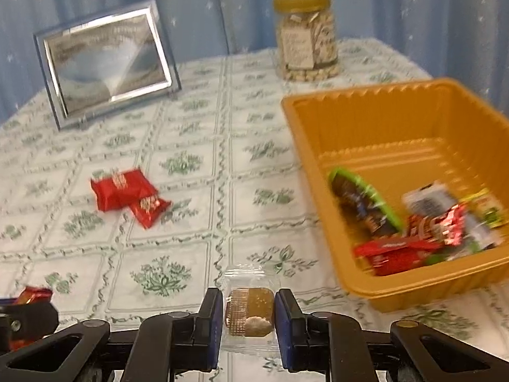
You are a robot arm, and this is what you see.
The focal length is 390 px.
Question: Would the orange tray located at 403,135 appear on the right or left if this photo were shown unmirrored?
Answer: Right

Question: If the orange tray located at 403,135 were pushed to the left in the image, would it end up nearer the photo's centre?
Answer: Yes

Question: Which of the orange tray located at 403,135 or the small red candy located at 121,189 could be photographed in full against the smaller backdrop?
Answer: The small red candy

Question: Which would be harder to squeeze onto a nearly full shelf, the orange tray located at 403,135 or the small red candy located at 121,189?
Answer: The orange tray

